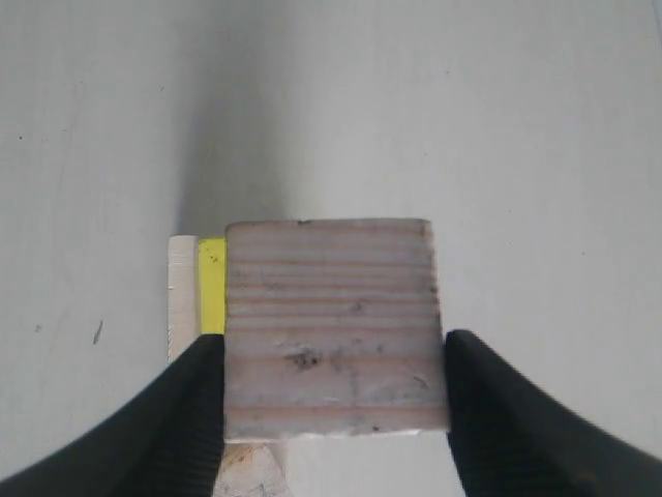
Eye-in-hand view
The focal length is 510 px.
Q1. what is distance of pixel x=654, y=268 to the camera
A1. approximately 43 centimeters

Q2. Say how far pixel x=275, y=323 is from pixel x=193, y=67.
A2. approximately 29 centimeters

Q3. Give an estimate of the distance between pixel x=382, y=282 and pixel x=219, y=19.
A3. approximately 31 centimeters

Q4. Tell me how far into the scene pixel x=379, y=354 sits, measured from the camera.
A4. approximately 11 centimeters

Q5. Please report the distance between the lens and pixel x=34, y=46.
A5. approximately 33 centimeters

